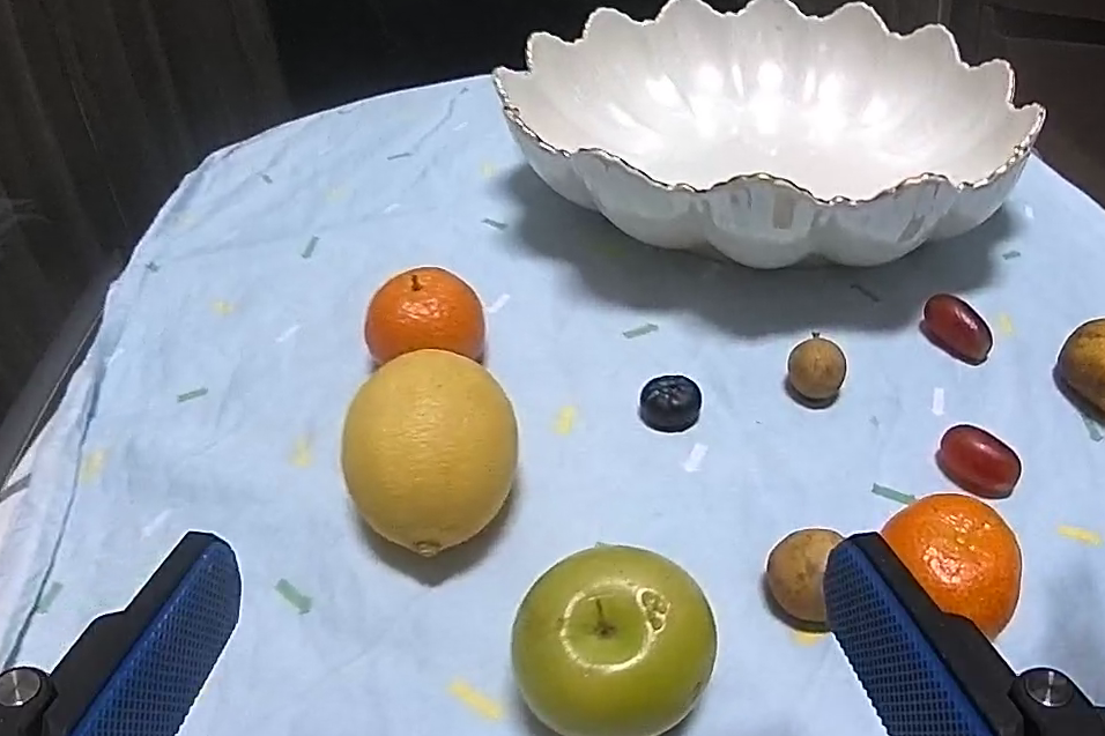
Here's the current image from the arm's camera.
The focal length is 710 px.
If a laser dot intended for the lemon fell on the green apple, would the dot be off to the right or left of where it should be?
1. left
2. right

2. right

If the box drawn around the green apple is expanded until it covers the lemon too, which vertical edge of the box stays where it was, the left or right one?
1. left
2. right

2. right

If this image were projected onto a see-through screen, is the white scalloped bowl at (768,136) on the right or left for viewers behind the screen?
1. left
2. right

1. left

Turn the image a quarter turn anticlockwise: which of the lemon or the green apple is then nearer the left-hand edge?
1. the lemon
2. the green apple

1. the lemon

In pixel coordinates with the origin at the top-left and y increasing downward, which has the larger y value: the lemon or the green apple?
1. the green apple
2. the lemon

1. the green apple

